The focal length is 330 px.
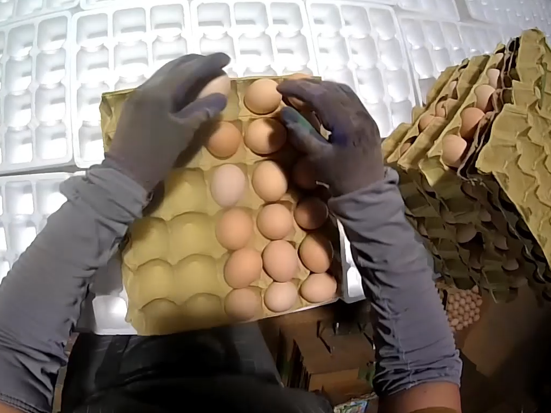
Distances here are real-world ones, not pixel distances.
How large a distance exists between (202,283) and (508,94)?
44.6cm

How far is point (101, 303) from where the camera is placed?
18.20 inches

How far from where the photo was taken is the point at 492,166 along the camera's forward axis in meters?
0.294

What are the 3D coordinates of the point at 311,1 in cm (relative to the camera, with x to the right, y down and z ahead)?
(6.9, -33.1, 46.7)

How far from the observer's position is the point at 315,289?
0.407 metres

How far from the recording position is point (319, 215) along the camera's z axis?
391 millimetres

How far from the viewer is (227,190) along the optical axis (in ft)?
1.201

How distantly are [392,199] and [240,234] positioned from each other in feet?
0.560

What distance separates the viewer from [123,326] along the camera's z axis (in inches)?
17.07

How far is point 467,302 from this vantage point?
1.511 m

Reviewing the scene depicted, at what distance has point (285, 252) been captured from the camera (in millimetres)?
391

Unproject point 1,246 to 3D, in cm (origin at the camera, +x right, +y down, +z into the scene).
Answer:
(-42.6, 7.8, 39.1)

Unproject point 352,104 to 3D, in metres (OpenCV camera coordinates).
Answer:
(0.071, -0.090, 0.283)

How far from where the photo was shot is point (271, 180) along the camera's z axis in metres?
0.378
